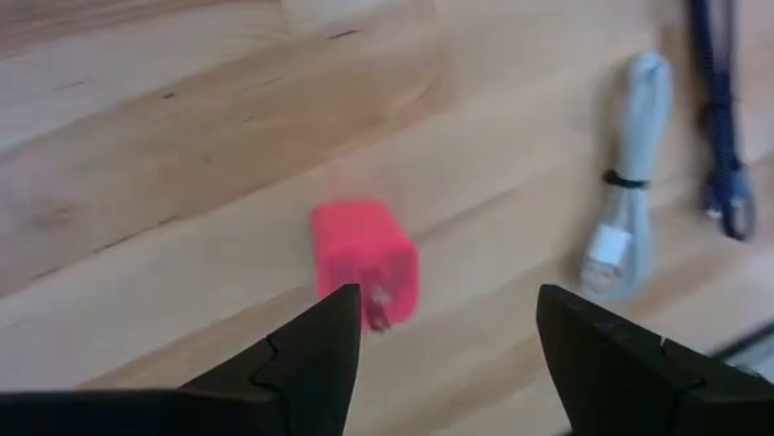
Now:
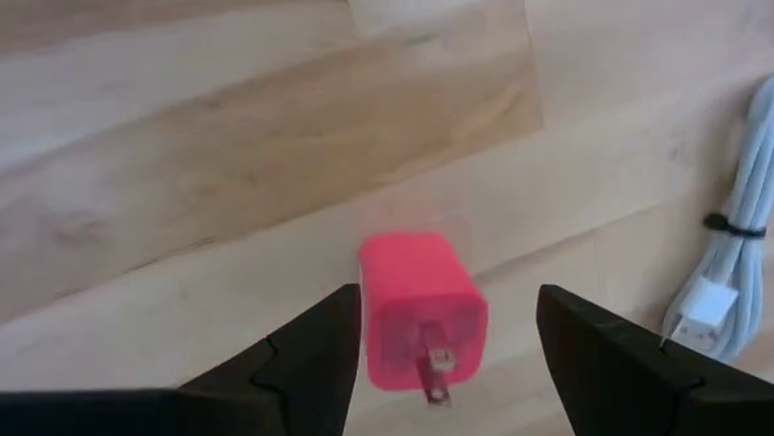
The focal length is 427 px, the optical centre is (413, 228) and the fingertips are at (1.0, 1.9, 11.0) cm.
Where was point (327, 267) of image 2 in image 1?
[283, 235]
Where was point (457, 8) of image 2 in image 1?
[377, 6]
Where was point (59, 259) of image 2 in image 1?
[35, 242]
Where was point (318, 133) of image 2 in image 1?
[265, 118]
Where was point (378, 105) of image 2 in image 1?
[315, 91]
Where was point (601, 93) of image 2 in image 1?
[505, 75]
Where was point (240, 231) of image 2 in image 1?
[203, 207]
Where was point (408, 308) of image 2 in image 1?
[350, 257]
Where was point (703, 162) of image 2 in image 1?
[593, 128]
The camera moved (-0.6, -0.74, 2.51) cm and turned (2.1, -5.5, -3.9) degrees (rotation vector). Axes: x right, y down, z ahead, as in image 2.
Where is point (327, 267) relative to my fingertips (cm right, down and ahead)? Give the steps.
Same point in image 1: (283, 235)
Lens distortion: small
With the camera's turn undone = (283, 235) rotated by (-2.1, 5.5, 3.9) degrees = (326, 243)
Disparity in y = 243 − 267 = -24 px
Pixels from centre = 243 − 228 = 15 px
Depth = (focal length × move down − pixels from centre × move ahead) ÷ disparity = (427 × (-0.74) − 15 × 2.51) ÷ (-24) = (-315.98 − 37.65) ÷ (-24) = -353.63 ÷ (-24) = 14.7 cm
Right of the camera = (x − centre x) × depth ÷ focal length = (327 − 413) × 14.7 ÷ 427 = -3.0 cm
Down from the camera = (y − centre y) × depth ÷ focal length = (267 − 228) × 14.7 ÷ 427 = 1.3 cm
Offset = (right, down, depth) − fingertips = (-3.0, 1.3, 14.7) − (1.0, 1.9, 11.0) = (-4.0, -0.6, 3.7) cm
Is that point where the fingertips would close? no
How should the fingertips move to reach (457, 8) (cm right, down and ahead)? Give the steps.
Same point in image 1: (377, 6)
Lens distortion: small
With the camera's turn undone = (377, 6) rotated by (-2.1, 5.5, 3.9) degrees = (433, 25)
Disparity in x = 433 − 457 = -24 px
Pixels from centre = 433 − 413 = 20 px
Depth = (focal length × move right − pixels from centre × move ahead) ÷ disparity = (427 × (-0.6) − 20 × 2.51) ÷ (-24) = (-256.2 − 50.2) ÷ (-24) = -306.4 ÷ (-24) = 12.8 cm
Right of the camera = (x − centre x) × depth ÷ focal length = (457 − 413) × 12.8 ÷ 427 = 1.3 cm
Down from the camera = (y − centre y) × depth ÷ focal length = (8 − 228) × 12.8 ÷ 427 = -6.6 cm
Offset = (right, down, depth) − fingertips = (1.3, -6.6, 12.8) − (1.0, 1.9, 11.0) = (0.3, -8.5, 1.8) cm
Is that point where the fingertips would close? no
